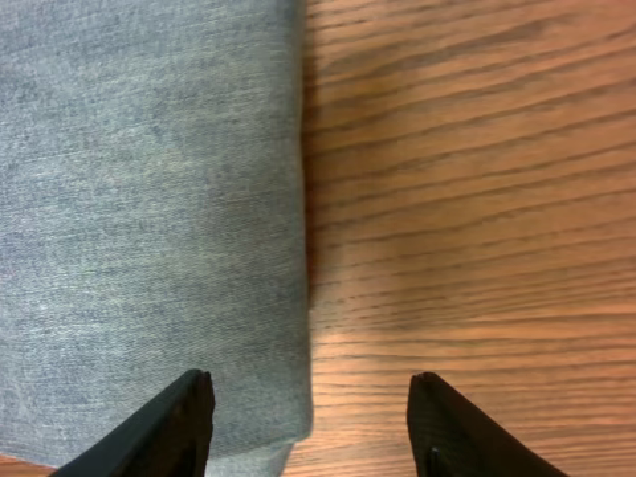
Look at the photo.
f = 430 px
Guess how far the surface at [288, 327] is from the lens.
That's 0.171 m.

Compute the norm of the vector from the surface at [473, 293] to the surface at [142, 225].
Just about 0.142 m.

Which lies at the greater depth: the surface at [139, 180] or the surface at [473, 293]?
The surface at [473, 293] sits farther back.

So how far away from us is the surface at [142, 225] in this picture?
Close to 0.166 m.

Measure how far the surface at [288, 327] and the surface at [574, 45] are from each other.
About 0.145 m, straight-line.

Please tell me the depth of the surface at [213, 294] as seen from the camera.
About 0.167 m from the camera.

